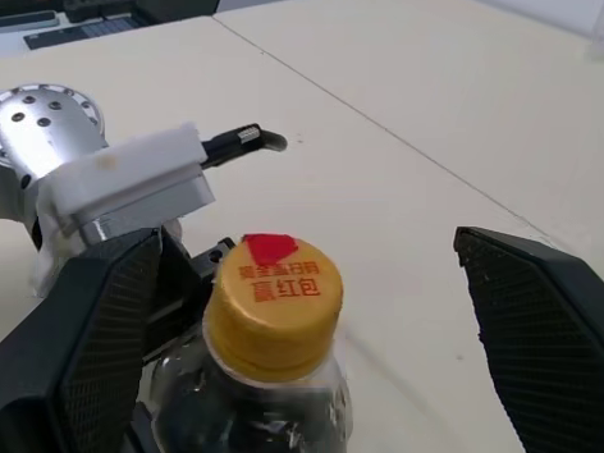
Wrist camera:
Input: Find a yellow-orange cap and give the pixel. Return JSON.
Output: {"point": [275, 292]}
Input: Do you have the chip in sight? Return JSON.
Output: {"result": false}
